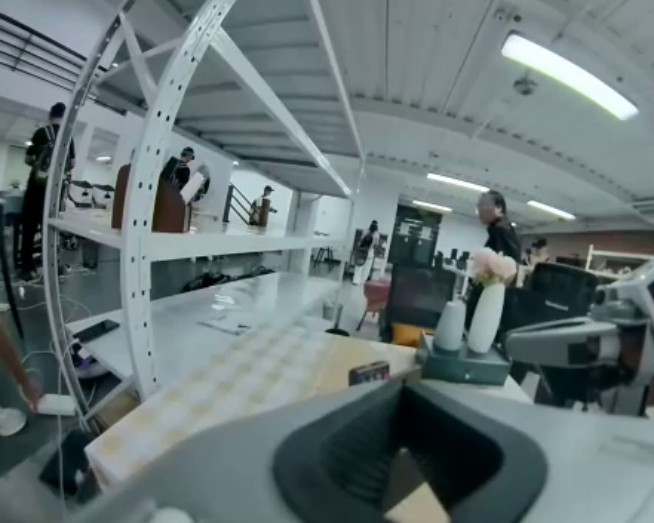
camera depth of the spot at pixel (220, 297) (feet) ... 4.0
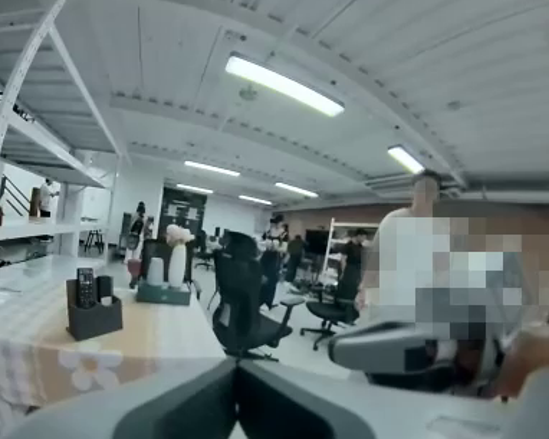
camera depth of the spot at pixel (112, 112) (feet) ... 8.8
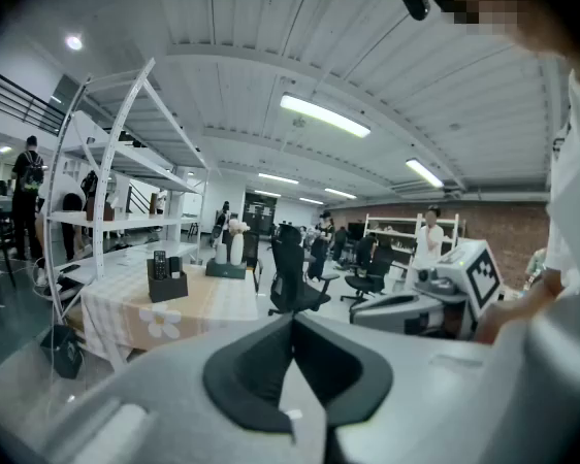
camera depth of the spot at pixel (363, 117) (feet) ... 6.2
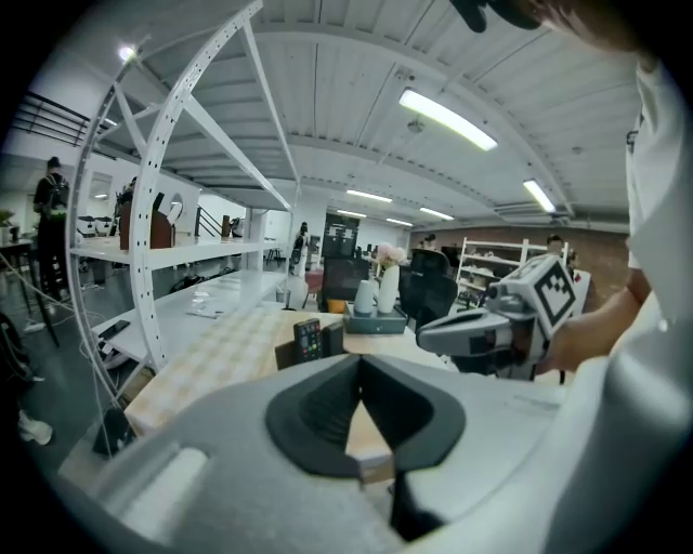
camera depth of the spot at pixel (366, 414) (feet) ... 0.9
